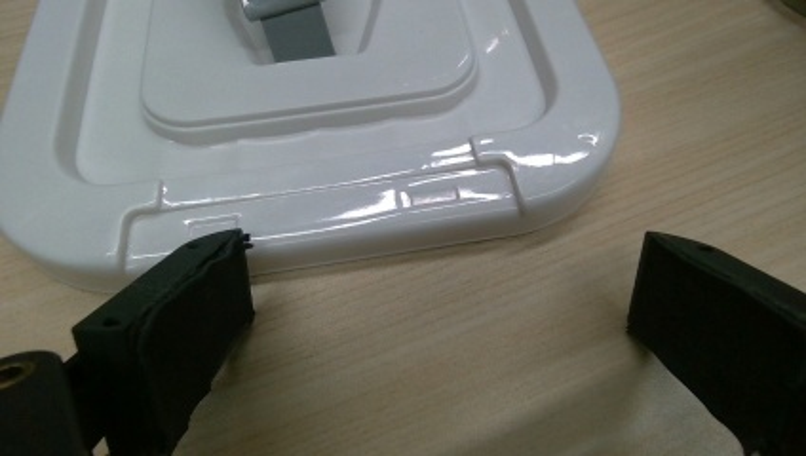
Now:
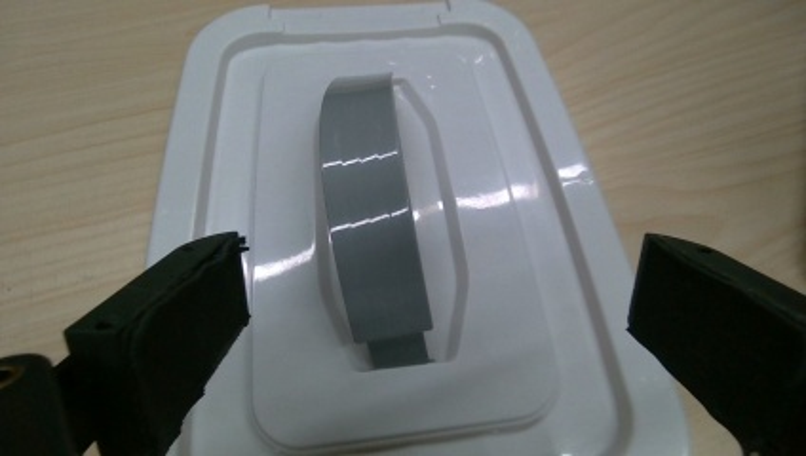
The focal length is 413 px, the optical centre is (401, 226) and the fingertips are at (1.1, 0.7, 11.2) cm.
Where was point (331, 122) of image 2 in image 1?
out of view
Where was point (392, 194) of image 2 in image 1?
out of view
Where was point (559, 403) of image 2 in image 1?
[478, 92]
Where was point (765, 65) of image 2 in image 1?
out of view
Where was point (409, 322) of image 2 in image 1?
out of view
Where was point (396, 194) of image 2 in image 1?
out of view
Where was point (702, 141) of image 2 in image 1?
out of view
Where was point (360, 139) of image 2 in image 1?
out of view
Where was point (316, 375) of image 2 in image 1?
[212, 68]
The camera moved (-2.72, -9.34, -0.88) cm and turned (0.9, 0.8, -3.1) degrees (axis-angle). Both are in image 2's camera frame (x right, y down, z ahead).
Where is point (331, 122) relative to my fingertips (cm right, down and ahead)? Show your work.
In image 1: out of view, so can't triangulate
Depth: about 12.7 cm
Right of the camera = (x - centre x) * depth / focal length = (331 - 401) * 12.7 / 413 = -2.2 cm
Down from the camera = (y - centre y) * depth / focal length = (122 - 226) * 12.7 / 413 = -3.2 cm
Offset = (right, down, depth) - fingertips = (-2.2, -3.2, 12.7) - (1.1, 0.7, 11.2) = (-3.3, -3.9, 1.5) cm
Would closing now pinch that exact spot? no
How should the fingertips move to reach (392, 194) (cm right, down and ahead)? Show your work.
In image 1: out of view, so can't triangulate
Depth: about 11.8 cm
Right of the camera = (x - centre x) * depth / focal length = (392 - 401) * 11.8 / 413 = -0.3 cm
Down from the camera = (y - centre y) * depth / focal length = (194 - 226) * 11.8 / 413 = -0.9 cm
Offset = (right, down, depth) - fingertips = (-0.3, -0.9, 11.8) - (1.1, 0.7, 11.2) = (-1.4, -1.6, 0.6) cm
Would closing now pinch that exact spot? maybe
